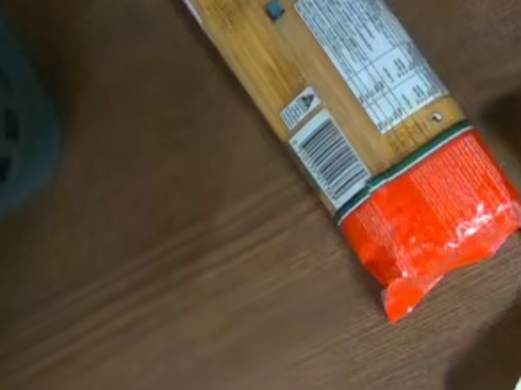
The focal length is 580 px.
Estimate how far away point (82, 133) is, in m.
0.359
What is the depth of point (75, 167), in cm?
36.1
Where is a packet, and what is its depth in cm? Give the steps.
Location: (342, 85)
Opposite edges: (273, 128), (408, 39)
Size in the image = sqrt((408 - 273)^2 + (128 - 39)^2) = 162 px
True size: about 8.1 cm
Distance = focal length * true size / size in the image = 580 * 8.1 / 162 = 29.0 cm
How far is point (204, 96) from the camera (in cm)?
33.8
